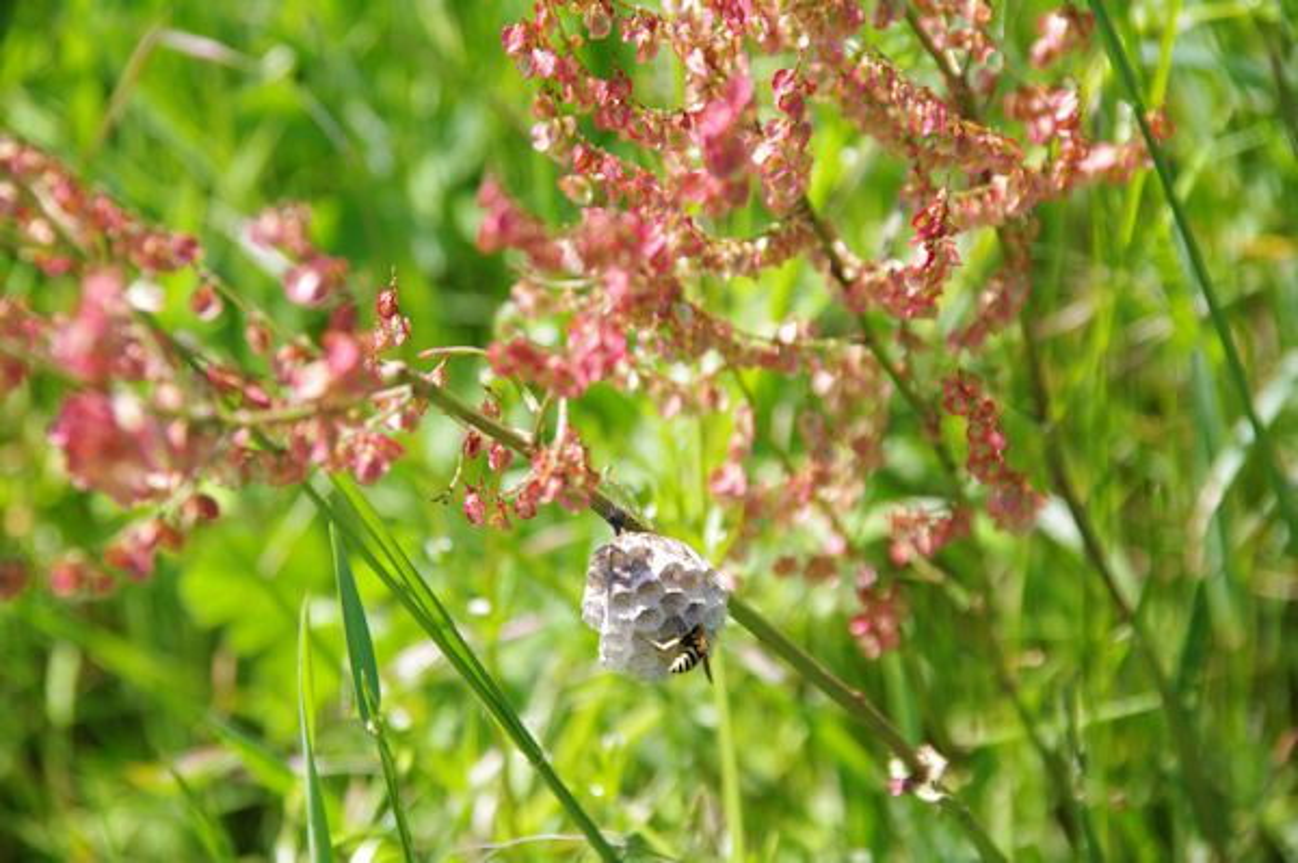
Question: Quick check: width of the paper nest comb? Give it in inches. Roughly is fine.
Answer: Maybe 1 in.

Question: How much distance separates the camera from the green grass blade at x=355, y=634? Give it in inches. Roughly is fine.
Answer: The depth is 16 in.

